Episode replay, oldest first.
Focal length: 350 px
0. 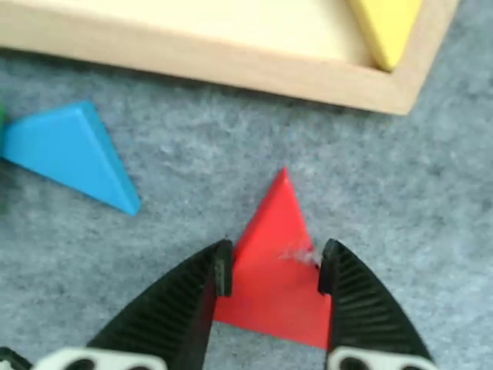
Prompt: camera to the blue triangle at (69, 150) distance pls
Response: 9.3 centimetres

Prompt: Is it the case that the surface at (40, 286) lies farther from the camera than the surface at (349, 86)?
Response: Yep

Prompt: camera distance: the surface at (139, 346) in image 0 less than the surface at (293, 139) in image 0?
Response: Yep

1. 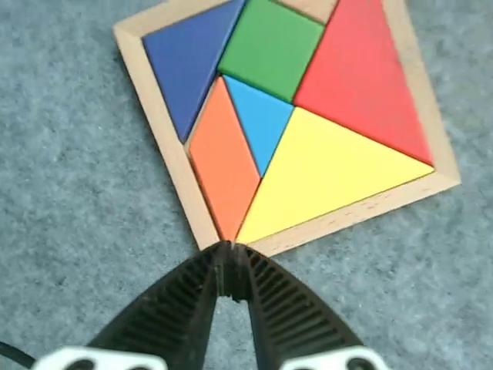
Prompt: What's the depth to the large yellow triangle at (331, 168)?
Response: 15.3 centimetres

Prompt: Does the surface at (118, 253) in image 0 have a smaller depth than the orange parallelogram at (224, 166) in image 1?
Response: Yep

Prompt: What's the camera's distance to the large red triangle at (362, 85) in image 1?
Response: 15.0 centimetres

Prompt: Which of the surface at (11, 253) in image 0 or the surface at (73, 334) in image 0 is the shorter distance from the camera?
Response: The surface at (11, 253) in image 0

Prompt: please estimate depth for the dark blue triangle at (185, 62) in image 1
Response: 15.1 centimetres

